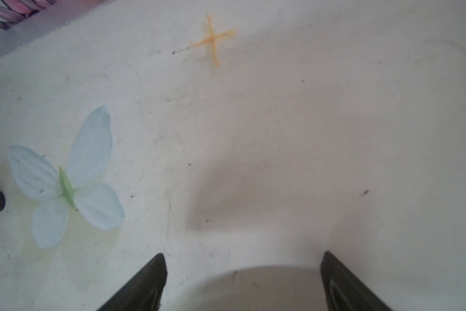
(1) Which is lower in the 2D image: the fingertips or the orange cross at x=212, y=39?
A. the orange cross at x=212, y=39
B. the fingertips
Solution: B
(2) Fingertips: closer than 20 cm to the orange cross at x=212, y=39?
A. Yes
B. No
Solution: A
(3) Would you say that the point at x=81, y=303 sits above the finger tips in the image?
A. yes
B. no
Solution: B
